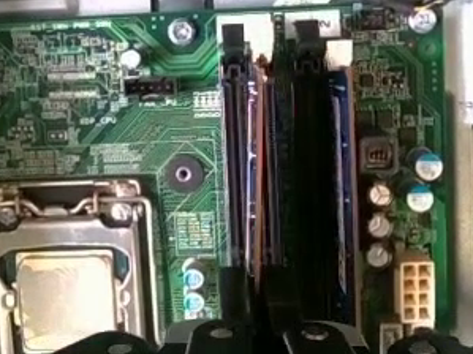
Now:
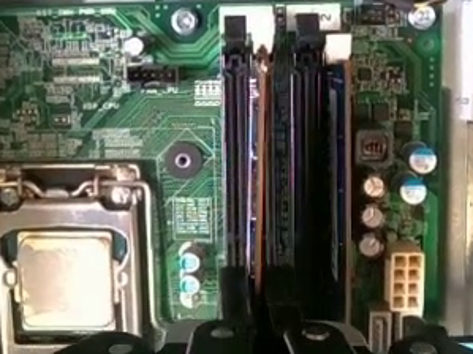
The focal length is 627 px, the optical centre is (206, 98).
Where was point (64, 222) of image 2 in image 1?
[63, 240]
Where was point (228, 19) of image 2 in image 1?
[226, 28]
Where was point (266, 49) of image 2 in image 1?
[265, 58]
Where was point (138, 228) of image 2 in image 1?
[139, 245]
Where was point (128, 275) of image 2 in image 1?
[131, 294]
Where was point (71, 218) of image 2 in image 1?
[71, 237]
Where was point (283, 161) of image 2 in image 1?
[287, 172]
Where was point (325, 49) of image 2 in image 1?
[325, 56]
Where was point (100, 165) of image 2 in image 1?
[99, 181]
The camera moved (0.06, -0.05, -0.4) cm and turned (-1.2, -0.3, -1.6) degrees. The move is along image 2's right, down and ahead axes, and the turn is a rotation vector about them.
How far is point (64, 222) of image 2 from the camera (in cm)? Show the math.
Match in image 1: (63, 240)
Lens distortion: small
Corrected for the turn = (63, 240) rotated by (1.2, 0.3, 1.6) degrees = (63, 222)
Shift in x = 63 - 64 = -1 px, too small to triangulate
Depth by eye ≈ 19.6 cm
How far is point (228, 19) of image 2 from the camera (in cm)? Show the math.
Match in image 1: (226, 28)
Lens distortion: small
Corrected for the turn = (226, 28) rotated by (1.2, 0.3, 1.6) degrees = (231, 15)
Shift in y = 15 - 19 = -4 px, too small to triangulate
Depth by eye ≈ 17.9 cm
